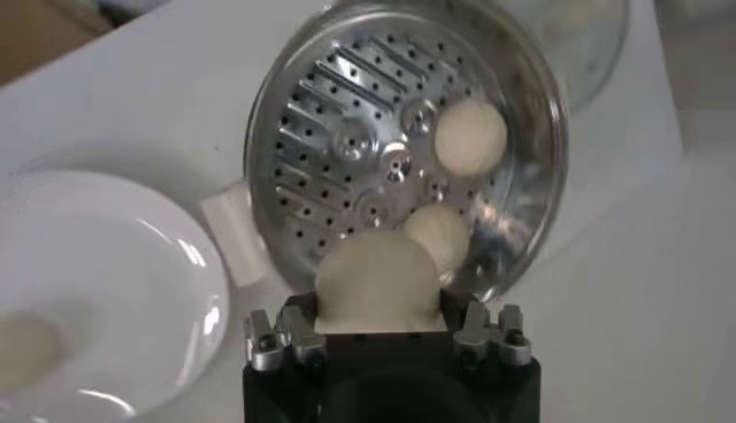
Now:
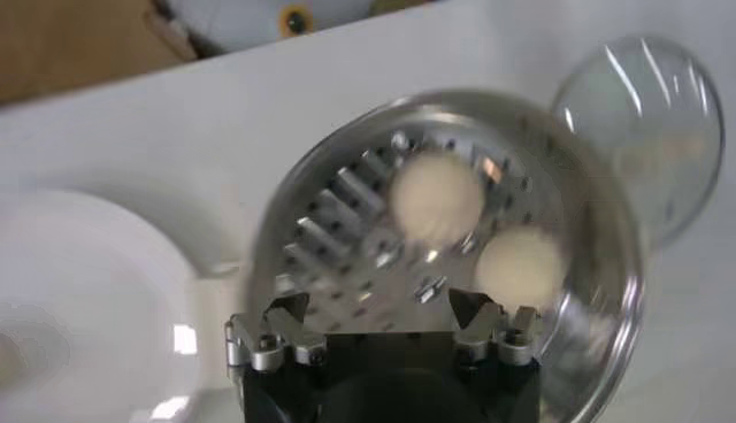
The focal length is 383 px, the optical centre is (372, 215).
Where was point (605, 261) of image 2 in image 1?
[536, 110]
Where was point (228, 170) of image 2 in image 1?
[193, 119]
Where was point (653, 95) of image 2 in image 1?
out of view
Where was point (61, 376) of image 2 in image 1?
[102, 337]
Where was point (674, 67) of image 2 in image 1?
out of view
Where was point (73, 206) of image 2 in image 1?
[59, 184]
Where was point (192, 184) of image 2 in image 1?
[163, 140]
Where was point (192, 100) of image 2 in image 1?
[138, 59]
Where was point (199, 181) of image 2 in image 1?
[169, 135]
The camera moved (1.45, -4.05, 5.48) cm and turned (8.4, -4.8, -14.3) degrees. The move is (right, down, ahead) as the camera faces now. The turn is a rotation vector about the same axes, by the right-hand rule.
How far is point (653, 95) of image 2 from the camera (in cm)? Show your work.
Match in image 1: out of view, so can't triangulate
Depth ≈ 53.0 cm
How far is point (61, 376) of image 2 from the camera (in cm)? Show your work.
Match in image 1: (102, 337)
Lens distortion: small
With the camera's turn undone = (102, 337) rotated by (-8.4, 4.8, 14.3) degrees = (109, 325)
Disparity in y = 325 - 376 = -51 px
Pixels from centre = 325 - 215 = 110 px
Depth = (focal length × move down - pixels from centre × move ahead) / disparity = (383 × (-4.05) - 110 × 5.48) / (-51) = (-1551.15 - 602.8) / (-51) = -2153.95 / (-51) = 42.2 cm
